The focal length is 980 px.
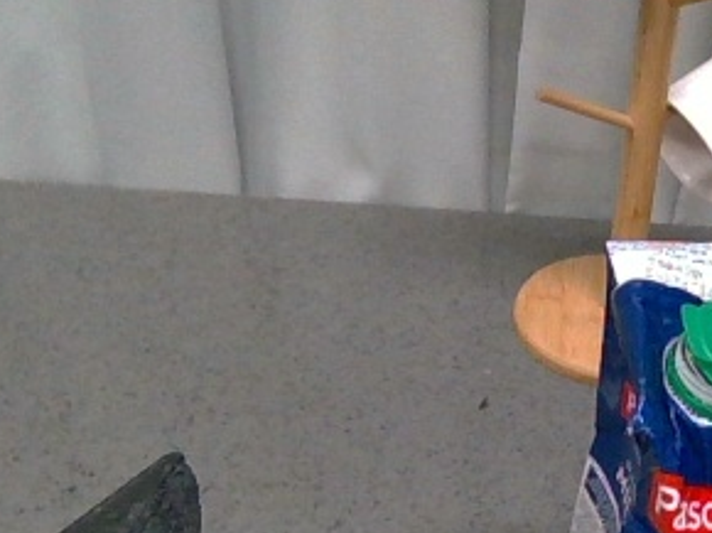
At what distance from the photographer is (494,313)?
0.614 metres

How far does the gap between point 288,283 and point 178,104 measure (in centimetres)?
17.0

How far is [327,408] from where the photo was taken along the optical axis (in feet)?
1.780

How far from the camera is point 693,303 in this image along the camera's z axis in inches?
10.85

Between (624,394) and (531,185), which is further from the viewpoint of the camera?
(531,185)

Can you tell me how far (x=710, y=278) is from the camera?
282 mm

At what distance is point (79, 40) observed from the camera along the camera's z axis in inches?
28.39

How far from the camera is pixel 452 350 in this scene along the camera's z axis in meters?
0.582

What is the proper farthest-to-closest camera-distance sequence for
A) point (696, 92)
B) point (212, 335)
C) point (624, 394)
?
1. point (212, 335)
2. point (696, 92)
3. point (624, 394)

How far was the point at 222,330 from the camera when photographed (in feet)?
1.997

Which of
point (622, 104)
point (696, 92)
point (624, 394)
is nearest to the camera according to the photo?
point (624, 394)

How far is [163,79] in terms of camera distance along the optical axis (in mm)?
724

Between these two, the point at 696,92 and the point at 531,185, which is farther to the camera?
the point at 531,185

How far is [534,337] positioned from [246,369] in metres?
0.168

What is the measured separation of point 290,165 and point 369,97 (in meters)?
0.087

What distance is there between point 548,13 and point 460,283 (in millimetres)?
183

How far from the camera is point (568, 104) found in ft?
1.634

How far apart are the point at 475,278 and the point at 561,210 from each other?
0.111 meters

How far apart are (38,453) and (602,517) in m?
0.308

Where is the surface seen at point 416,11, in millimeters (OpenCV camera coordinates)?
(41, -169, 660)

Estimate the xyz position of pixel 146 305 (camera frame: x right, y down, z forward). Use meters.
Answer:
(-0.128, 0.025, 0.635)

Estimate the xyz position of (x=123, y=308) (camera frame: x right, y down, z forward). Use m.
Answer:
(-0.140, 0.027, 0.633)

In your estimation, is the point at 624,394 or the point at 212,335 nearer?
the point at 624,394
